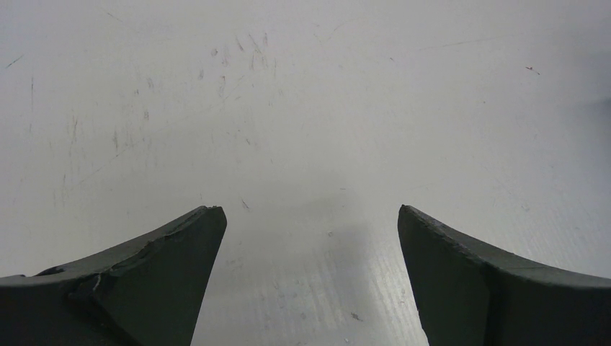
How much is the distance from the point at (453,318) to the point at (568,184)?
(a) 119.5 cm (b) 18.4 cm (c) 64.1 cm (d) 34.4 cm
b
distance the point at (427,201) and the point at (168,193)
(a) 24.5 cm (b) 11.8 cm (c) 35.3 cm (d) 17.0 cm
d
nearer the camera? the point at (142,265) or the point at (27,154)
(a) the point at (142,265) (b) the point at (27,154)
a
